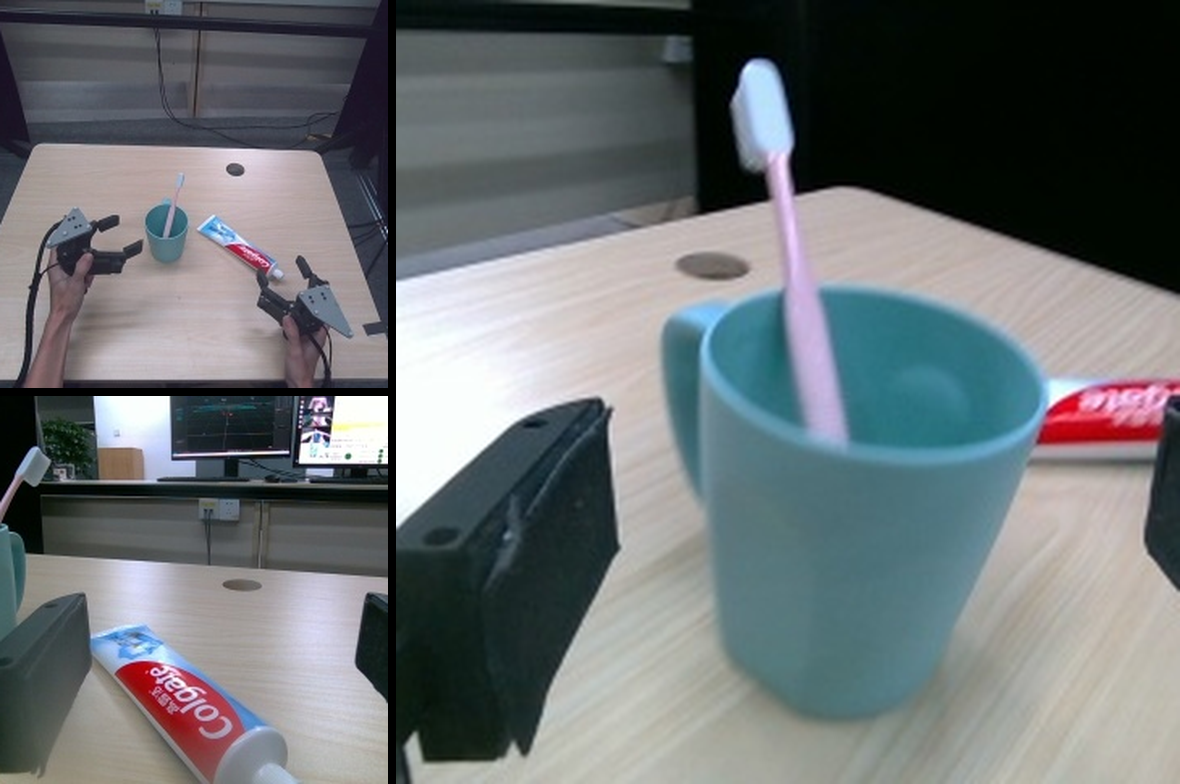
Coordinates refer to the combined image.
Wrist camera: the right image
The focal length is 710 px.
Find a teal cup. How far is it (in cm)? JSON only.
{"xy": [858, 492], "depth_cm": 14.7}
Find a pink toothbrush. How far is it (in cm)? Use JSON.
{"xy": [793, 230], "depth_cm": 20.4}
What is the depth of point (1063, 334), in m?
0.44
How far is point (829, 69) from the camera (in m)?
1.36
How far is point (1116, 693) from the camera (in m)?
0.22
